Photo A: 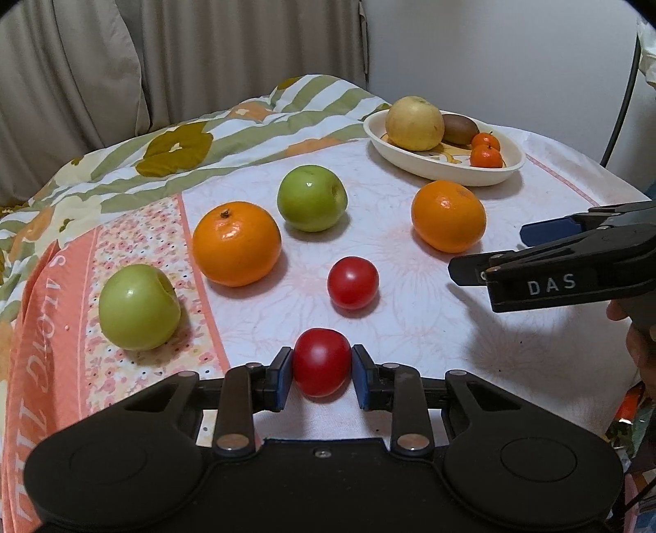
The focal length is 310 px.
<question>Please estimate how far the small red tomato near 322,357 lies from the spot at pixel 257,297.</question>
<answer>about 80 millimeters</answer>
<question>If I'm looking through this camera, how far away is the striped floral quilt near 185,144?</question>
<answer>about 787 millimeters</answer>
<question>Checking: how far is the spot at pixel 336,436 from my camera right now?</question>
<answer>about 140 millimeters</answer>
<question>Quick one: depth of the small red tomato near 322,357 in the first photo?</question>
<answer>about 139 millimeters</answer>
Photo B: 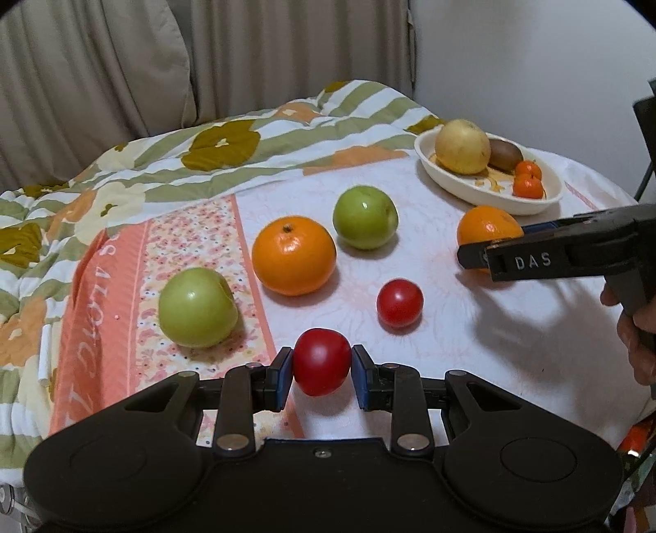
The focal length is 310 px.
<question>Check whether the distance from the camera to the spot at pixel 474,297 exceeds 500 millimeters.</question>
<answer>nope</answer>
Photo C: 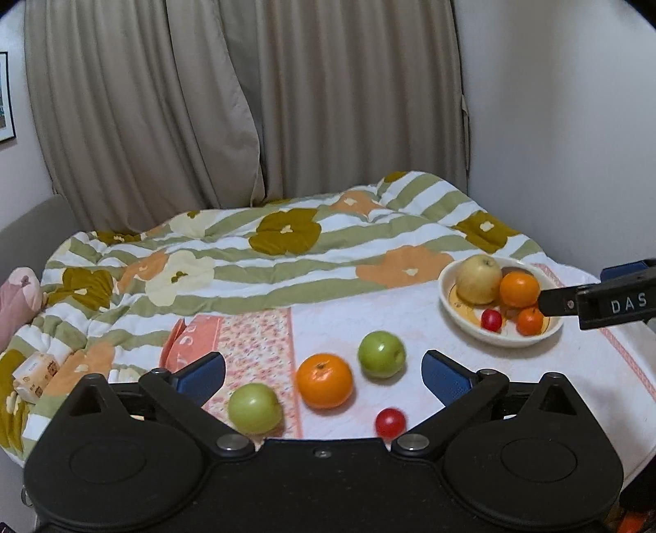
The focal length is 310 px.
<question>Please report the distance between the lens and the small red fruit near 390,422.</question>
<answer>about 262 millimeters</answer>
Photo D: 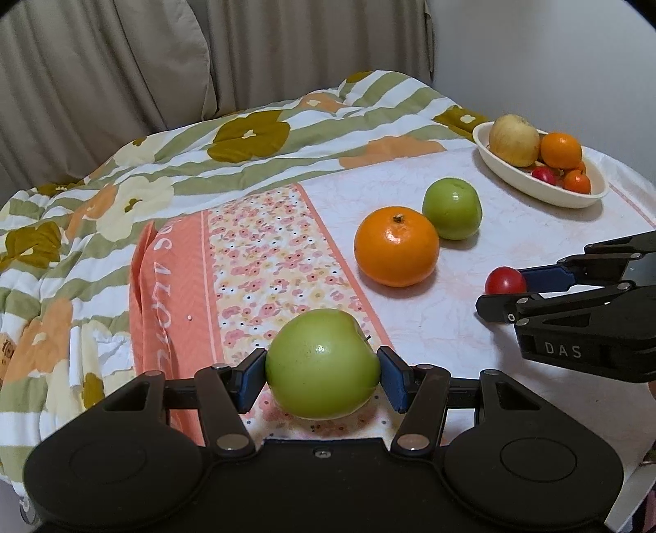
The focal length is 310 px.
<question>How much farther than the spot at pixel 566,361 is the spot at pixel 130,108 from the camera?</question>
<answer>about 804 millimeters</answer>
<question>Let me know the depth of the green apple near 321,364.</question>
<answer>about 120 millimeters</answer>
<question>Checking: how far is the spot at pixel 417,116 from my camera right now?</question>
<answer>about 783 millimeters</answer>
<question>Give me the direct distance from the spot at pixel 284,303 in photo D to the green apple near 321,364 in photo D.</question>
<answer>about 110 millimeters</answer>
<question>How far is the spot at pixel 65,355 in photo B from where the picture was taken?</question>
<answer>about 150 millimeters</answer>
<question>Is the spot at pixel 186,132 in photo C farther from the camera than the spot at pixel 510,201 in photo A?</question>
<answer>yep</answer>
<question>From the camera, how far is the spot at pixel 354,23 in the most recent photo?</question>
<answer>about 976 millimeters</answer>
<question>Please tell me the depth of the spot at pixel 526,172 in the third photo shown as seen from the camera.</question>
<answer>about 972 millimeters</answer>
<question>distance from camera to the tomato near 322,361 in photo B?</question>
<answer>about 138 millimeters</answer>
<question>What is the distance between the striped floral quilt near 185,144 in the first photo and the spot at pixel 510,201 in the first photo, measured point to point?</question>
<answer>about 870 millimeters</answer>
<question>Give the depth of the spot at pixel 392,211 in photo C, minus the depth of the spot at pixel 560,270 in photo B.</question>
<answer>1024 millimeters</answer>
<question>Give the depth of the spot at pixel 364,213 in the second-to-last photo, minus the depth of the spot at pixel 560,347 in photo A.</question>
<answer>989 millimeters</answer>
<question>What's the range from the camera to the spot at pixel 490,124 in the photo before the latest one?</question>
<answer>about 1092 millimeters</answer>
